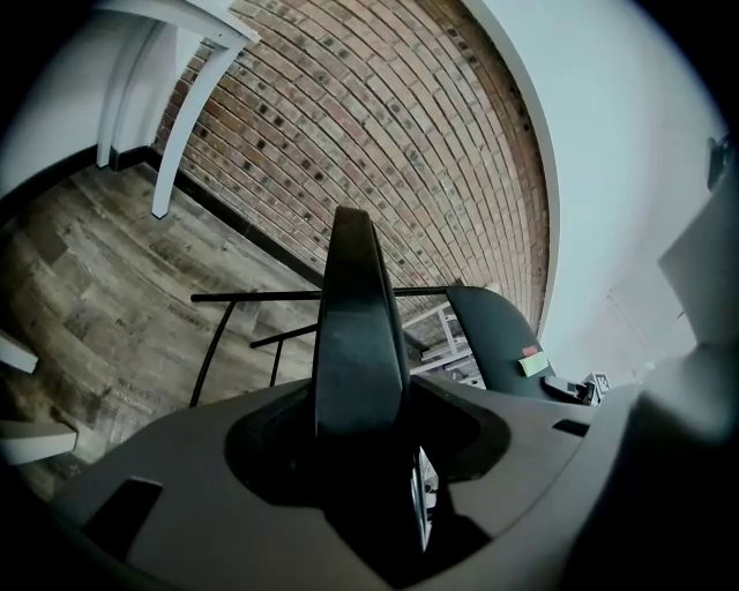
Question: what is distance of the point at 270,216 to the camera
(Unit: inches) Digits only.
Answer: 28.7

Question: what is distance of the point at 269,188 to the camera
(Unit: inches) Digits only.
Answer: 25.2

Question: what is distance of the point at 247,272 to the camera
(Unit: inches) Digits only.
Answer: 27.8

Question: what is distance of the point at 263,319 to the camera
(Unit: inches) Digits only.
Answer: 26.5

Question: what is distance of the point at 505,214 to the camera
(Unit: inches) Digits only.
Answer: 30.1

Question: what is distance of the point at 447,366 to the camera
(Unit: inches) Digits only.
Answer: 85.4

